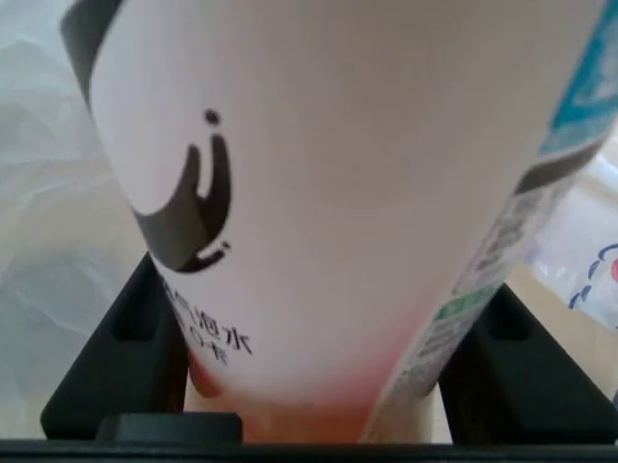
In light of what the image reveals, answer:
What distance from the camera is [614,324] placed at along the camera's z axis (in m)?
0.152

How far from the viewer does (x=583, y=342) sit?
15.7 centimetres

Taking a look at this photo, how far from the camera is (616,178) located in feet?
0.494

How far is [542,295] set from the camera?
0.169m
